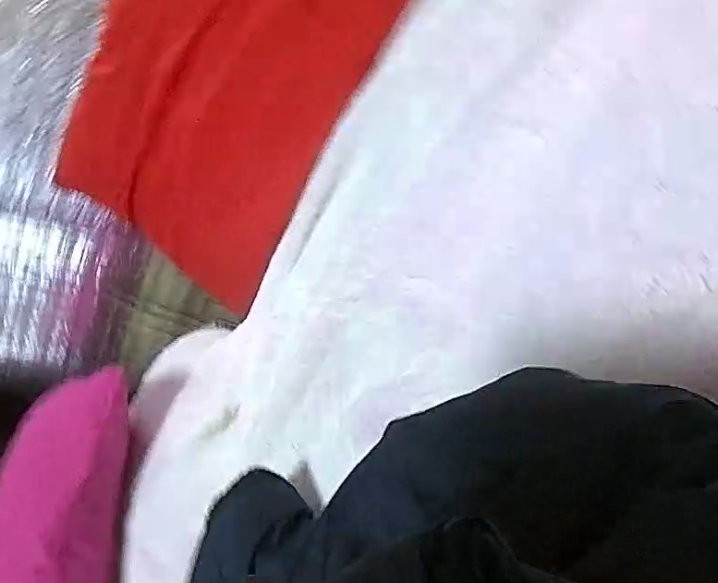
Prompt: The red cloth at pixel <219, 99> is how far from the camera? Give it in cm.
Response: Approximately 52.8 centimetres

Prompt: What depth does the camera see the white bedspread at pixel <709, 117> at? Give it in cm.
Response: Approximately 14.4 centimetres

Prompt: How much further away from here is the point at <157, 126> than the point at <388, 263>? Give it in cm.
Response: Approximately 28.5 centimetres

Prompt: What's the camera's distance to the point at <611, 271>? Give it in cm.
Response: Approximately 16.2 centimetres

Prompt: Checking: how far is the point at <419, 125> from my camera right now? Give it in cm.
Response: Approximately 31.9 centimetres

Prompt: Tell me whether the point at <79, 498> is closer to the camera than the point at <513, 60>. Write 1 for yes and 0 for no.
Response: 0

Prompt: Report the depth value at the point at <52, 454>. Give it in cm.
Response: Approximately 39.3 centimetres

